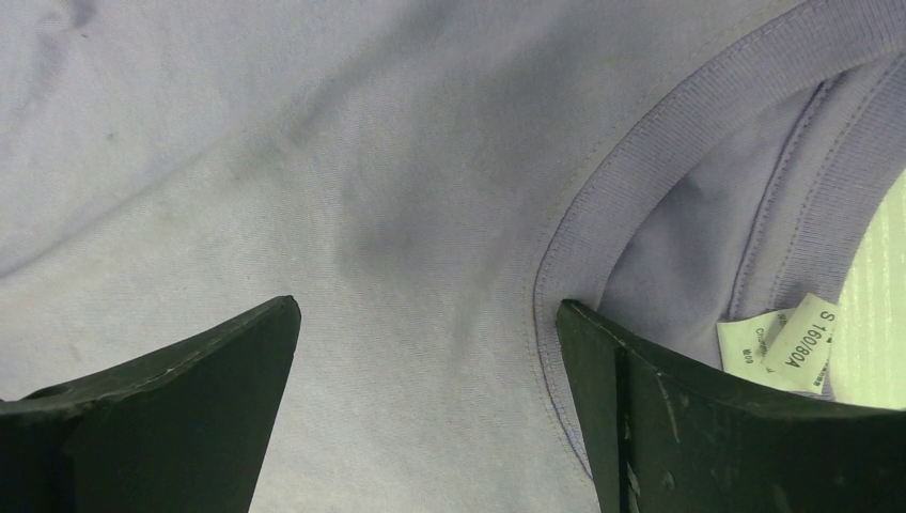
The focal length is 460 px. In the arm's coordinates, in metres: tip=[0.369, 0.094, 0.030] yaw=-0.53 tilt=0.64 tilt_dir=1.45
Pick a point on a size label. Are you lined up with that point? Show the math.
Size label: pixel (797, 355)
Going straight down, the gripper lands at: (443, 292)
Gap right in the image ≈ 0.108 m
Gap up in the image ≈ -0.006 m
Image right, in the arm's axes = (cos(yaw), sin(yaw)) = (cos(-0.53), sin(-0.53)) = (0.863, -0.506)
Image up, in the arm's axes = (-sin(yaw), cos(yaw)) = (0.506, 0.863)
Move = gap right × image right + gap up × image up = 0.108 × (0.863, -0.506) + (-0.006) × (0.506, 0.863) = (0.090, -0.060) m
Target = tip + move = (0.369, 0.094) + (0.090, -0.060) = (0.459, 0.034) m
Distance to move = √(0.090² + (-0.060)²) = 0.108 m
Lined up (within 0.02 m)? 0.108 ≥ 0.02, so no
